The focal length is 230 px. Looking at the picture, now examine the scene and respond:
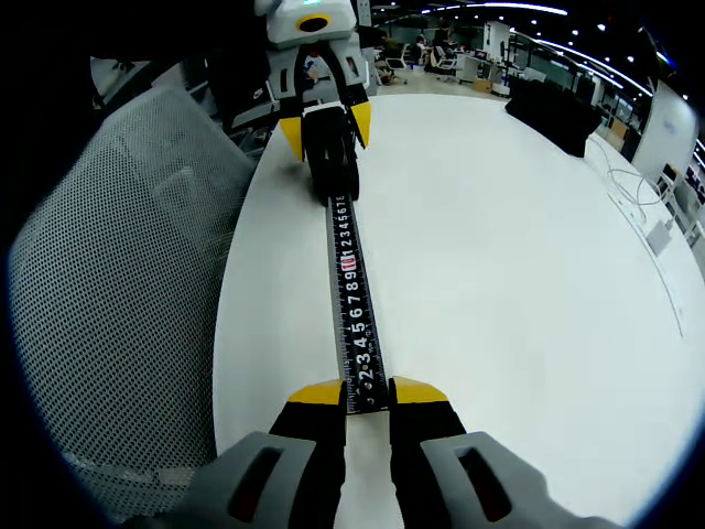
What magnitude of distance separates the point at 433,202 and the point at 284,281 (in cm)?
15.5

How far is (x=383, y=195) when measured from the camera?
0.740 feet

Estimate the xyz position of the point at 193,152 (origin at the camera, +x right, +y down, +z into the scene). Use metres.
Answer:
(-0.205, -0.145, 0.204)

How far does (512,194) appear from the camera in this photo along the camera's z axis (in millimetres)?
216

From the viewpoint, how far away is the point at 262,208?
0.238 metres

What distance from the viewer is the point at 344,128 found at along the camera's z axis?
0.593 feet

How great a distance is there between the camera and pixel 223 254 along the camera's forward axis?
0.739 ft

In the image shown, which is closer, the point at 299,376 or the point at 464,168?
the point at 299,376

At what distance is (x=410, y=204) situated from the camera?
0.215m

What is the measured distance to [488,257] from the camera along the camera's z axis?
173 mm

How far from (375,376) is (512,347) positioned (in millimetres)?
97

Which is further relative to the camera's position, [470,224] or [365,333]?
[470,224]

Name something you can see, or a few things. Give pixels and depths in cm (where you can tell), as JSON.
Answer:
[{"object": "grey mesh chair", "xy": [122, 277]}, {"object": "case", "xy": [328, 154], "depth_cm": 18.5}]

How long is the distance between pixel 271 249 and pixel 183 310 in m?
0.100

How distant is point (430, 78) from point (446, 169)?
5066mm

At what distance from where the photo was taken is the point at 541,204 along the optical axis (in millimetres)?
205

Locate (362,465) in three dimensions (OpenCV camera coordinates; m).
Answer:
(0.001, 0.114, 0.102)

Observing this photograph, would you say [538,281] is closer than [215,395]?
No
